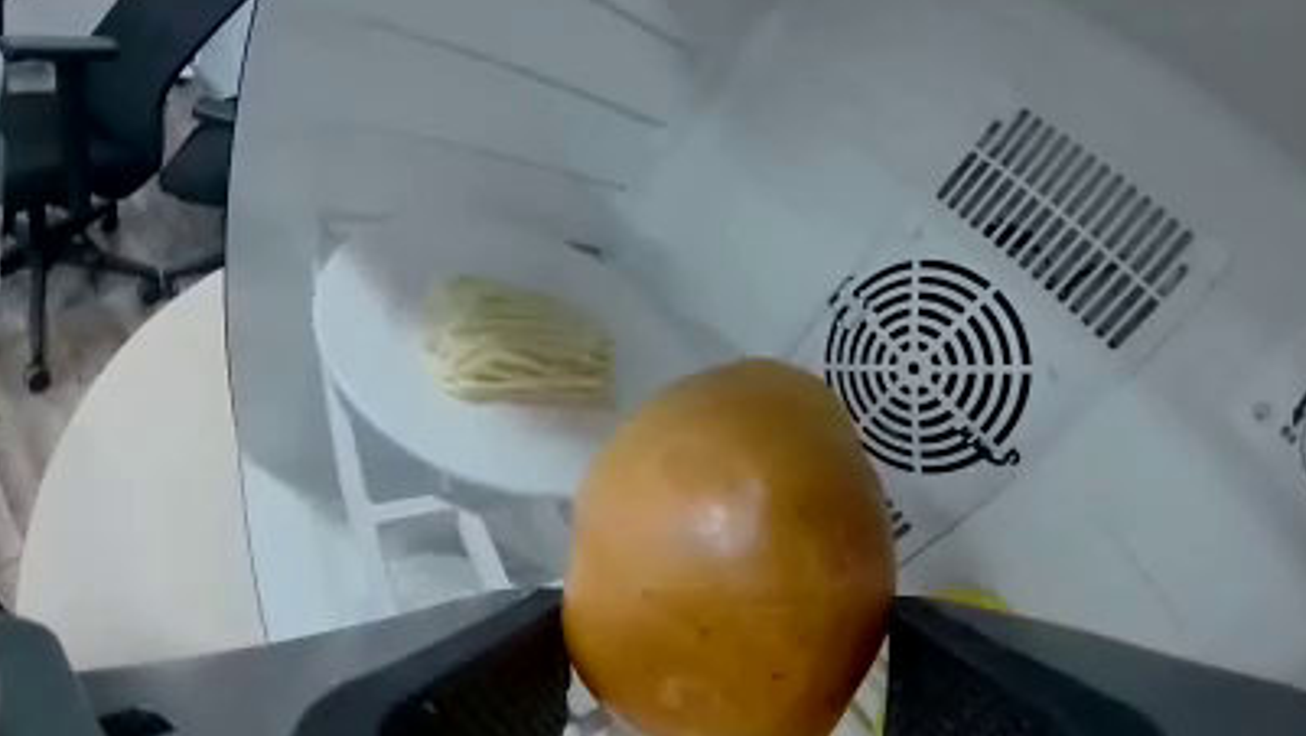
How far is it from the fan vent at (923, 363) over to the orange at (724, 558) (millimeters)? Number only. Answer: 125
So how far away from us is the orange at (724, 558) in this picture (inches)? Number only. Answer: 2.9
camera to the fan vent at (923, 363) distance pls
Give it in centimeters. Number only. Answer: 17.1
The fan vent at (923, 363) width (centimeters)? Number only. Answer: 7.8
